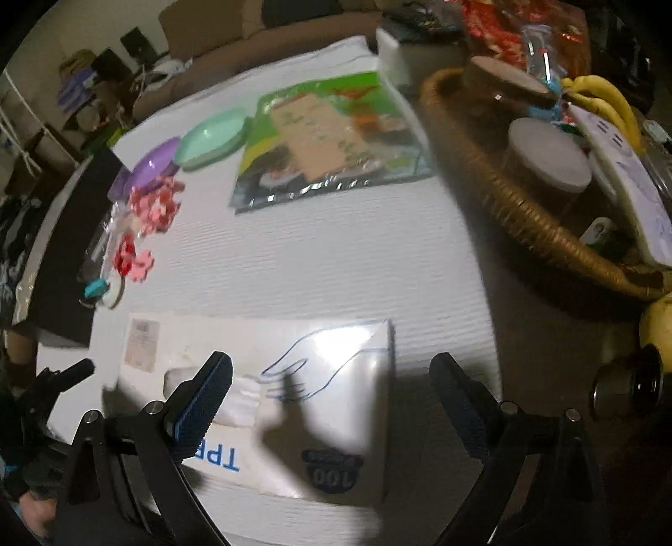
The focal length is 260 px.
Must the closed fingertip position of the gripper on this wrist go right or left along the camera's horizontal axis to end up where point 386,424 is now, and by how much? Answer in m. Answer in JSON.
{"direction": "right", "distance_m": 0.034}

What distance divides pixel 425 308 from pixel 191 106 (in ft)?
2.21

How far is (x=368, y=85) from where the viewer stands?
315mm

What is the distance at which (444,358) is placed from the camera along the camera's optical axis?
0.10 metres

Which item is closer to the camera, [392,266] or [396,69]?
[392,266]

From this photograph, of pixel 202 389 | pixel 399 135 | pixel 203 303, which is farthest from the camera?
pixel 399 135

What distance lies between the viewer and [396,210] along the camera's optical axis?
0.721 feet

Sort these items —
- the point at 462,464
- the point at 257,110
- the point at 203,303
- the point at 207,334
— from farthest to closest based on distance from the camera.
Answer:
the point at 257,110 → the point at 203,303 → the point at 207,334 → the point at 462,464

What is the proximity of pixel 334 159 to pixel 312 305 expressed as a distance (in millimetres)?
159

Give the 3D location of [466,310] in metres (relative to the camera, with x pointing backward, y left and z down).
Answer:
(-0.171, -0.101, 0.024)

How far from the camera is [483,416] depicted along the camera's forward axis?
0.06 meters

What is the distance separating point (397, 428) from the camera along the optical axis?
149 millimetres

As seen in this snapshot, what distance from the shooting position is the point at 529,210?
118mm

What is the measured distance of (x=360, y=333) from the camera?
16.4cm

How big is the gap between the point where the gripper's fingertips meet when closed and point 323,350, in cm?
3.6

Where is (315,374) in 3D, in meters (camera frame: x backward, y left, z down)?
(-0.158, 0.009, 0.062)

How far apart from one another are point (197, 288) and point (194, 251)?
47 mm

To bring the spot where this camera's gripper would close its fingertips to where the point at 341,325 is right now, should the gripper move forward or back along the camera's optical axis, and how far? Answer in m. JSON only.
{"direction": "forward", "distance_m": 0.041}

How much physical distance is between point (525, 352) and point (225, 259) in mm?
275

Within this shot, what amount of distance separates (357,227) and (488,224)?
4.67 inches

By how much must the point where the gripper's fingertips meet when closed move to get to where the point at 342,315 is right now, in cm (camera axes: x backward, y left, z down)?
(-6.3, -0.8, -0.8)

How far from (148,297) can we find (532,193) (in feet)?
1.22

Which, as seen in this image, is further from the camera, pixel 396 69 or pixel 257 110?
pixel 257 110

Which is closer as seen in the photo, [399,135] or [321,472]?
[321,472]

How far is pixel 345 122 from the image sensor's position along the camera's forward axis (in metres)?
0.28

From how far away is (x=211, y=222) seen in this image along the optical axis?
26.6 centimetres

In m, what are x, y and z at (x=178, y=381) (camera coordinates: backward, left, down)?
(-0.173, 0.124, 0.085)
